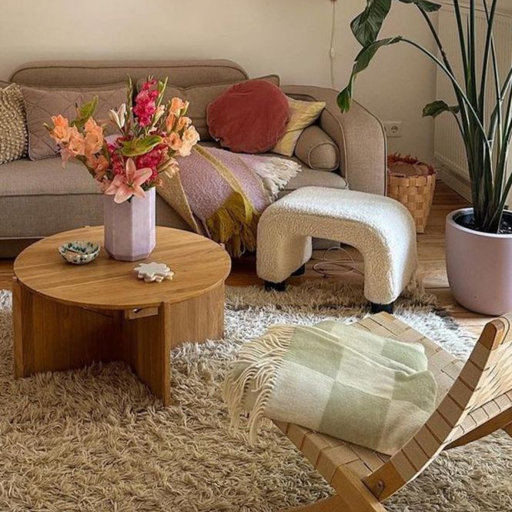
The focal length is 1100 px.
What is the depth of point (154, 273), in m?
3.42
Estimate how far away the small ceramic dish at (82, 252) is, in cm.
354.9
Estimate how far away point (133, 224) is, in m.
3.53
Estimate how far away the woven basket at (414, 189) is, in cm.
501.6
